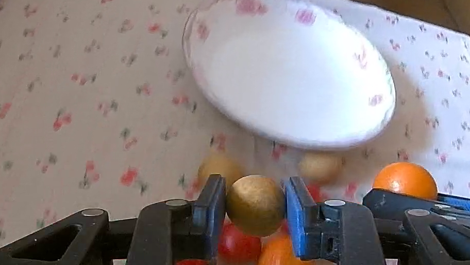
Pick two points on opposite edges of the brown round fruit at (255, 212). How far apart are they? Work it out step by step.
True size ≈ 2.4 cm
Edges: (255, 175), (255, 236)
Apparent size = 236 - 175 = 61 px
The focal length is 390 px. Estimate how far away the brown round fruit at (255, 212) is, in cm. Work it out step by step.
Depth = focal length * true size / apparent size = 390 * 2.4 / 61 = 15.3 cm
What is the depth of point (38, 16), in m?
0.31
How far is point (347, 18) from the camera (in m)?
0.44
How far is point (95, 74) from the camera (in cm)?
28.6
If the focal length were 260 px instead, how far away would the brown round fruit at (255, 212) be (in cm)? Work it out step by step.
Depth = focal length * true size / apparent size = 260 * 2.4 / 61 = 10.2 cm
